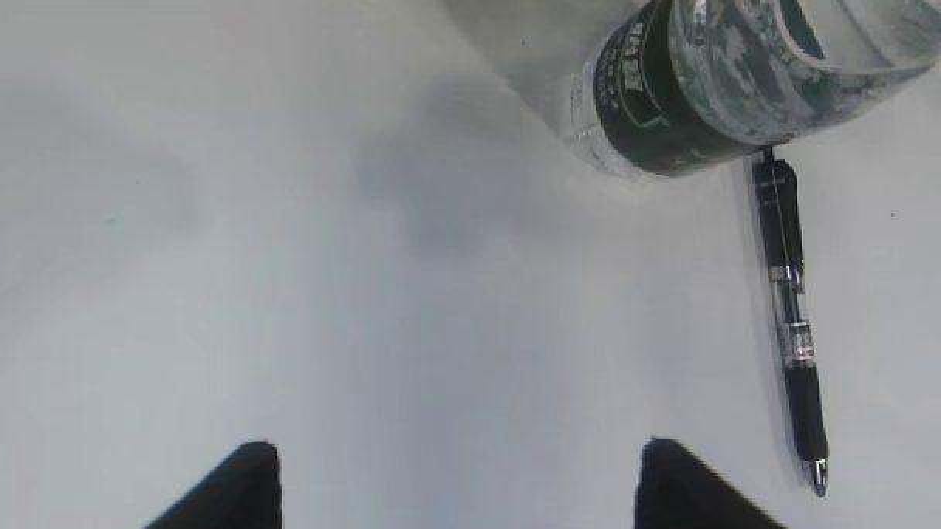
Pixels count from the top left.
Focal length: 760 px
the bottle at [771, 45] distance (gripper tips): 13.6 centimetres
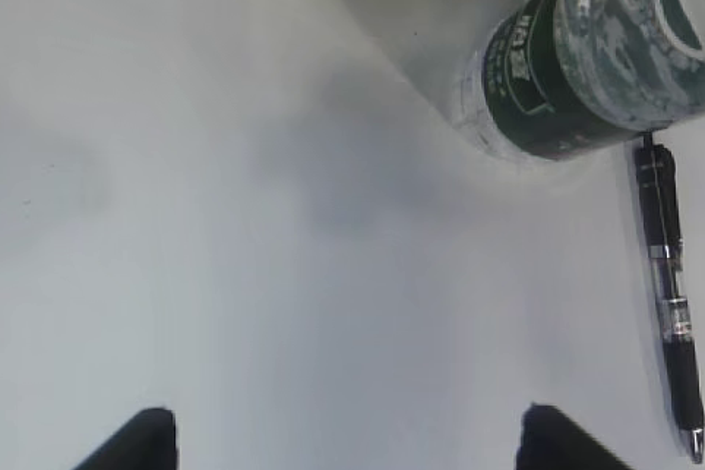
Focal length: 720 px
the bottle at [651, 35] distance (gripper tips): 12.8 centimetres
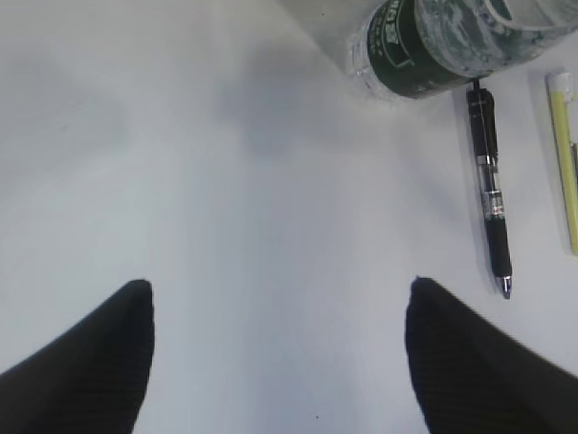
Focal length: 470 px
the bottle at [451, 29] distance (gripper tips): 13.4 centimetres
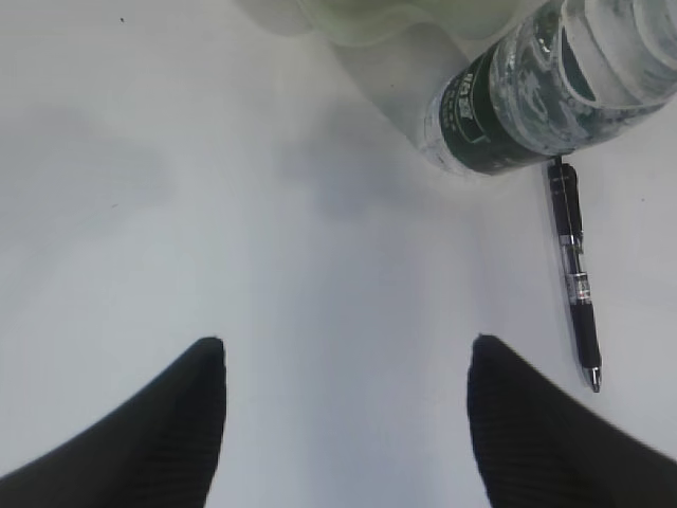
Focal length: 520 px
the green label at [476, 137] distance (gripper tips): 14.9 centimetres
